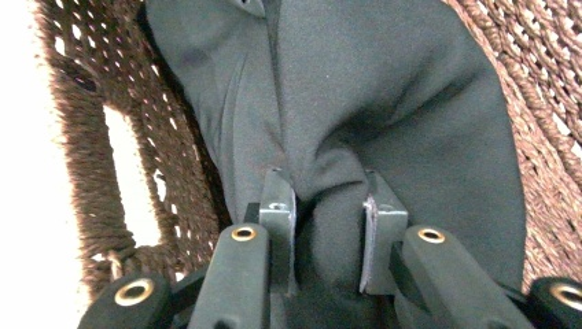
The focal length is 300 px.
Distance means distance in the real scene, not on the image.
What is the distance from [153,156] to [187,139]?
5.6 centimetres

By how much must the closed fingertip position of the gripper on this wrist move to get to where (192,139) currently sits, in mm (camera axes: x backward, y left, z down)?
(-118, 84, -26)

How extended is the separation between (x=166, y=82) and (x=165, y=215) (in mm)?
120

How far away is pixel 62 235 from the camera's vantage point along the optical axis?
0.340 ft

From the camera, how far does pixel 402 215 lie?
7.0cm

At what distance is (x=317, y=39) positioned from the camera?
0.074 meters

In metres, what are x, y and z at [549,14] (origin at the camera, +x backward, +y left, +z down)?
(-0.178, -0.155, -0.090)

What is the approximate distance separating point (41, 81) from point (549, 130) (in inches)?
11.42

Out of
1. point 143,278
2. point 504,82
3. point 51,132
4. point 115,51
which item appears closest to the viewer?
point 143,278

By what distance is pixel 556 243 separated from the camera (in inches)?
7.34

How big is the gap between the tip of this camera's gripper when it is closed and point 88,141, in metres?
0.095

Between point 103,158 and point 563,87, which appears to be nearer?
point 103,158

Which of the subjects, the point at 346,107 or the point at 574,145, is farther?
the point at 574,145

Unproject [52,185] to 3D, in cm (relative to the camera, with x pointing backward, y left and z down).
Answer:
(-10.9, 8.7, 0.8)

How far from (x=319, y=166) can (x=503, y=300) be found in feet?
0.148

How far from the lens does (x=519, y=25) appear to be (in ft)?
0.662

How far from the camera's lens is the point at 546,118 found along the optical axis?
7.99 inches

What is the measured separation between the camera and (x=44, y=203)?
0.108 metres

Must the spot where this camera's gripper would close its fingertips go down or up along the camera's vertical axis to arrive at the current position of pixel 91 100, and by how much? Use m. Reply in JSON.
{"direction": "up", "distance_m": 0.036}

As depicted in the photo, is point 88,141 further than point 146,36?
No

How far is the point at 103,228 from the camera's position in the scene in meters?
0.112

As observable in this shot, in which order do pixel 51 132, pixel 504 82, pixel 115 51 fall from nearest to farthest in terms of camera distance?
pixel 51 132 → pixel 115 51 → pixel 504 82

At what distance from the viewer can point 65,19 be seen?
0.477 ft

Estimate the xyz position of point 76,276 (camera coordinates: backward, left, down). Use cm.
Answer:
(-9.9, 7.2, 3.7)

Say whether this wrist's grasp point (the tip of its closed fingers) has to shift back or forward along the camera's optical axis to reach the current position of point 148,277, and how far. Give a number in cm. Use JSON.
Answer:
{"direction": "back", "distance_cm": 5.3}

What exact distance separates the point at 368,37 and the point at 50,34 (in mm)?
141

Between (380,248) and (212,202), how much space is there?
16.5 centimetres
